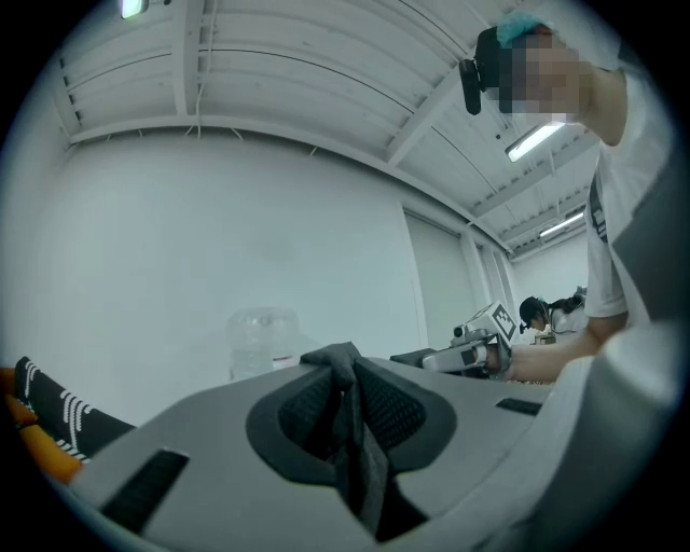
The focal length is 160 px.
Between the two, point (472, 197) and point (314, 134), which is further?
point (472, 197)

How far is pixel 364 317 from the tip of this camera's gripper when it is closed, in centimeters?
88.6

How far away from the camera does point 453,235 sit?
242.2cm

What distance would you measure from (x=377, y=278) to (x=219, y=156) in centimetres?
152.1

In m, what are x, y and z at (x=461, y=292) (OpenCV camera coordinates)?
(1.615, 0.226, 1.927)

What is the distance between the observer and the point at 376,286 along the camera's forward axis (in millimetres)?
1084

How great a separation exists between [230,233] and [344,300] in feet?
2.494

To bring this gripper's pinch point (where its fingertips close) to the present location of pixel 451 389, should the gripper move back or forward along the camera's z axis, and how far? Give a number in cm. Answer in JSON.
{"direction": "back", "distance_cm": 5.5}

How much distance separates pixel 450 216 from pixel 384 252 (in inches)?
69.58

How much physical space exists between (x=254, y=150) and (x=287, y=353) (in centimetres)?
150.5

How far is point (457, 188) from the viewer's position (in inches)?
73.79

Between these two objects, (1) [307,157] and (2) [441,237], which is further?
(2) [441,237]

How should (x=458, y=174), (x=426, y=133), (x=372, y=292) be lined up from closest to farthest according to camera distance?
(x=372, y=292)
(x=426, y=133)
(x=458, y=174)

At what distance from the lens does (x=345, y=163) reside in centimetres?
144.4

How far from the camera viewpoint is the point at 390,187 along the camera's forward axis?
164.1 cm

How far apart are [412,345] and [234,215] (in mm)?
1439

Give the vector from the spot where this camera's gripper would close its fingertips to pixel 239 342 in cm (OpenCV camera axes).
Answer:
(-33.3, 15.4, 32.7)

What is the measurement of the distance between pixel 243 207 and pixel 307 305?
71.9 centimetres

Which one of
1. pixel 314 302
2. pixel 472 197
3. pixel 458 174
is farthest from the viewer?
pixel 472 197

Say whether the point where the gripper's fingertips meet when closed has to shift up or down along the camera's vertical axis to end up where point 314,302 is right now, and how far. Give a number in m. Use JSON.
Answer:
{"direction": "down", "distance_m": 0.089}

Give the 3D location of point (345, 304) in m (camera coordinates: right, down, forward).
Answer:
(0.011, 0.167, 0.939)

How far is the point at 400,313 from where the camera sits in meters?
1.098

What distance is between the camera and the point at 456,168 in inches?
62.09

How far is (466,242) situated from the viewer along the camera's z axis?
7.841ft

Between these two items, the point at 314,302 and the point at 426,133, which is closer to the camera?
the point at 314,302

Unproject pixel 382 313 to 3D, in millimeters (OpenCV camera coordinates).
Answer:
(251, 242, 1030)

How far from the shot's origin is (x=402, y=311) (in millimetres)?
1114
